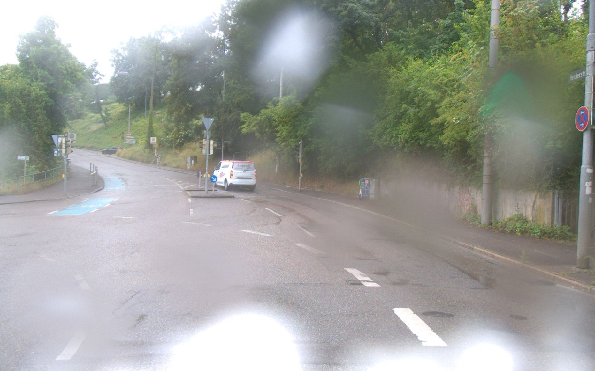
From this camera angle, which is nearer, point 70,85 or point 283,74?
point 70,85

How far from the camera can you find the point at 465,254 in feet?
36.4

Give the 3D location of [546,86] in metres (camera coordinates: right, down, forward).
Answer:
(6.25, -2.37, 12.86)

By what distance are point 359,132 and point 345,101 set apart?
5.36ft

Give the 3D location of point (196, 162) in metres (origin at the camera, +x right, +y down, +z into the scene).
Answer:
(-11.54, -2.55, 58.87)

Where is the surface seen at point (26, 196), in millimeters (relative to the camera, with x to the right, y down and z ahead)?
(-14973, 601, 28532)

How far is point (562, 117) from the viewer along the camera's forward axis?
11.8 meters

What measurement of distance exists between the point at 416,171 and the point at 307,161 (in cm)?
1470

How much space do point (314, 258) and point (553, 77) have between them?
282 inches

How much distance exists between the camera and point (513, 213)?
15.1m

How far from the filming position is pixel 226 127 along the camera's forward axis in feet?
171

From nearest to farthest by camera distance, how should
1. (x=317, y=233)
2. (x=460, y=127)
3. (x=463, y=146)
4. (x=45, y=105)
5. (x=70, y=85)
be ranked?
(x=317, y=233), (x=460, y=127), (x=463, y=146), (x=45, y=105), (x=70, y=85)

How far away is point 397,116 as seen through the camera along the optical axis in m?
21.3

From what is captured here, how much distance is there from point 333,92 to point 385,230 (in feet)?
57.3

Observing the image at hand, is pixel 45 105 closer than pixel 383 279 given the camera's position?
No

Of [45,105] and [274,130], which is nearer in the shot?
[45,105]

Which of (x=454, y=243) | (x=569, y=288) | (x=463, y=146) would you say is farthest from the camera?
(x=463, y=146)

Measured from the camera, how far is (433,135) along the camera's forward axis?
20371 mm

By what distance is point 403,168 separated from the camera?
2390cm

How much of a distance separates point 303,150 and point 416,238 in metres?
22.2

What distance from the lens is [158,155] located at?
212 ft

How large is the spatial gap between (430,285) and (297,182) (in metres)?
31.1

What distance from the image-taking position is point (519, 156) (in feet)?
46.6
